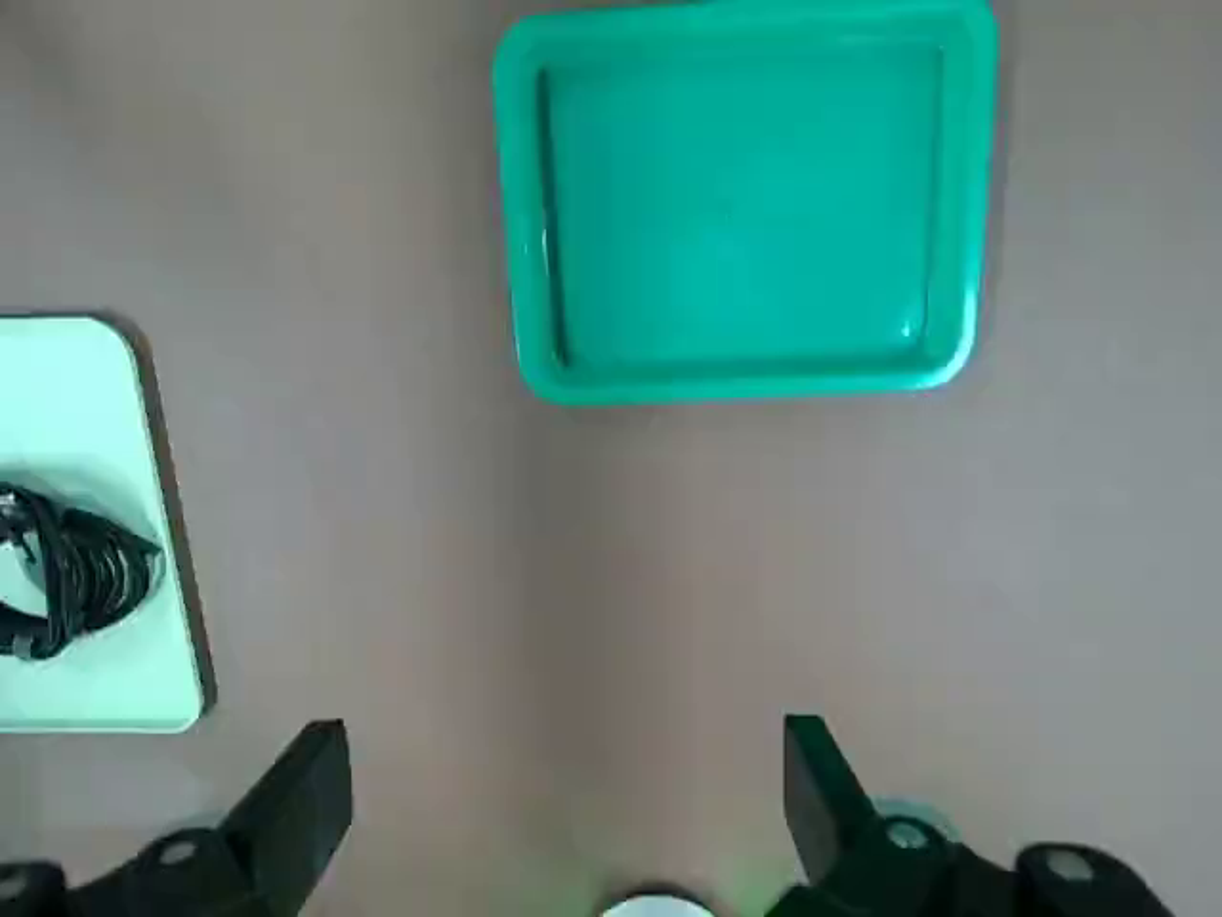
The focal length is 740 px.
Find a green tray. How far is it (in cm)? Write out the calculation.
Location: (745, 186)
Opposite edges: (505, 210), (986, 187)
Apparent span = √((986 − 505)² + (210 − 187)²) = 482 px
Actual span ≈ 33.3 cm
Depth = focal length × actual span / apparent span = 740 × 33.3 / 482 = 51.1 cm
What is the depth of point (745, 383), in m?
0.551
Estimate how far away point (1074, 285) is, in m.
0.539
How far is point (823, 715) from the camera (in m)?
0.651
